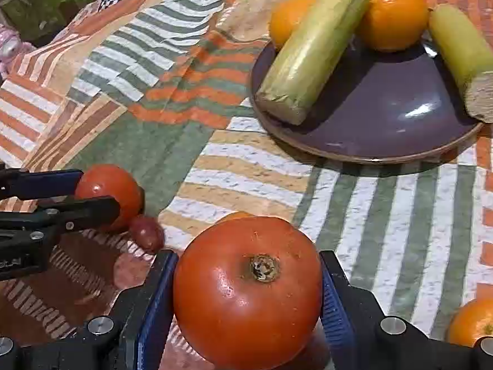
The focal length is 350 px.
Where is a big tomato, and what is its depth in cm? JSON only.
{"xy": [248, 279], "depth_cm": 9.1}
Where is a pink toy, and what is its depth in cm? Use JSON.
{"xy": [6, 44], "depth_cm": 73.5}
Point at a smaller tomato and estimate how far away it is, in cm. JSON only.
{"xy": [102, 180], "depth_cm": 21.5}
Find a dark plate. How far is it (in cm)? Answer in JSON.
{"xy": [385, 107], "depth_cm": 22.0}
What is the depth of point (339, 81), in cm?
24.9
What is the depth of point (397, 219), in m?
0.169
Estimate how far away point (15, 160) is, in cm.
31.9
